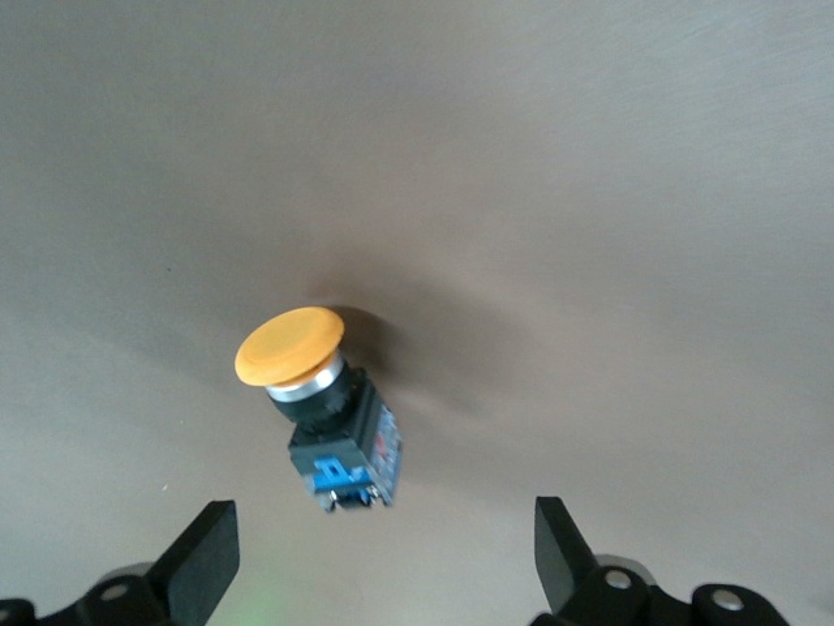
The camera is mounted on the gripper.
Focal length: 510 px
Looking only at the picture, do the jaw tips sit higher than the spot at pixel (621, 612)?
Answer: yes
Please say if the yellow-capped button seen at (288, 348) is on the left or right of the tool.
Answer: left
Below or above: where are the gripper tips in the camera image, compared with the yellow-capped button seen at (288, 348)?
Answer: below
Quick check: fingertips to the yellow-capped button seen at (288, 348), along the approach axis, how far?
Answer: 0.8 cm
